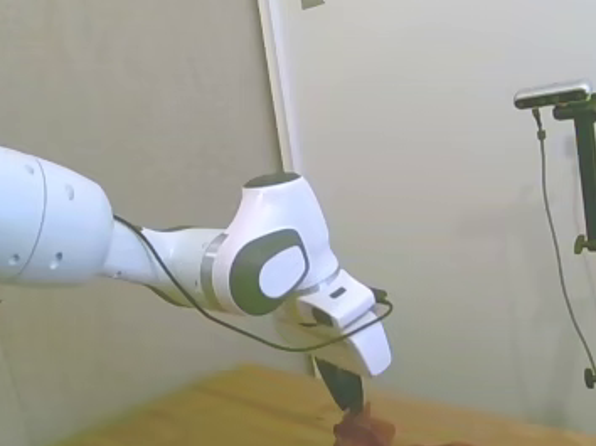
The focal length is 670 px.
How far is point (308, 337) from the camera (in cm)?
87.9
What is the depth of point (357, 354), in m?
0.79
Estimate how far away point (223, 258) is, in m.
0.71
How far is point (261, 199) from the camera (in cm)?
74.3
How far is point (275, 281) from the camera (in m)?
0.72
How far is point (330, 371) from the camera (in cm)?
90.3
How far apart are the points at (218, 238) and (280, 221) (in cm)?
7.0
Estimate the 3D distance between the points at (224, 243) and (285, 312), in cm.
14.6
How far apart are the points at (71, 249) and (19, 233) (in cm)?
4.5
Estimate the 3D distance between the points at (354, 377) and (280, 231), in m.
0.25
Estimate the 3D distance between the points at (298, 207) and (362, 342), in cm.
17.3
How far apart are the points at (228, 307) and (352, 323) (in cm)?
15.0
